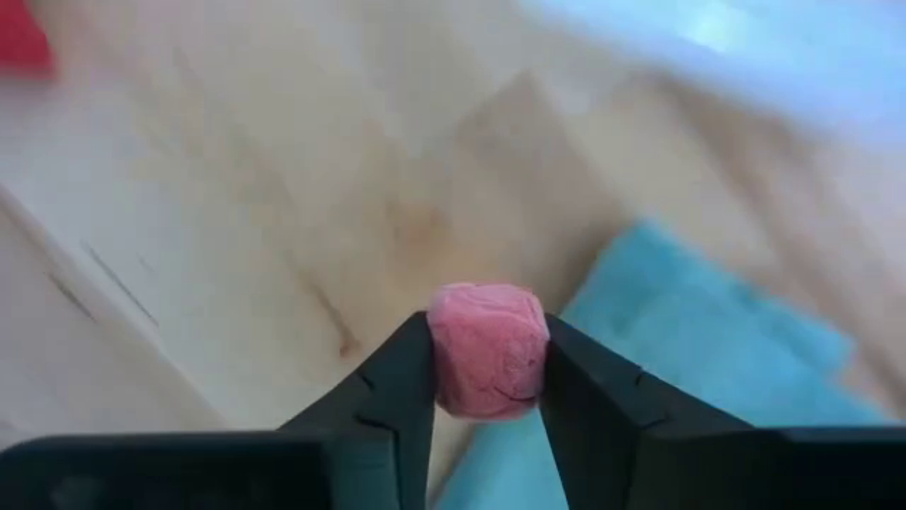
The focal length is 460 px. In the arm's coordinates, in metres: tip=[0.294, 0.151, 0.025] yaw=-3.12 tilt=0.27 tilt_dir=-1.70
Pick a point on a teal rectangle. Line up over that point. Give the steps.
Teal rectangle: at (666, 306)
Spot straight below the gripper: (495, 333)
Error right in the image ≈ 0.054 m
Error up in the image ≈ 0.002 m
Image right, in the arm's axes = (cos(yaw), sin(yaw)) = (cos(-3.12), sin(-3.12)) = (-1.000, -0.022)
Image up, in the arm's axes = (-sin(yaw), cos(yaw)) = (0.022, -1.000)
Move = error right · image right + error up · image up = 0.054 · (-1.000, -0.022) + 0.002 · (0.022, -1.000) = (-0.054, -0.003) m
New position = tip + move = (0.294, 0.151) + (-0.054, -0.003) = (0.240, 0.148) m
Length of the move = √((-0.054)² + (-0.003)²) = 0.054 m
Lined up already (within 0.02 m)? 0.054 ≥ 0.02, so no
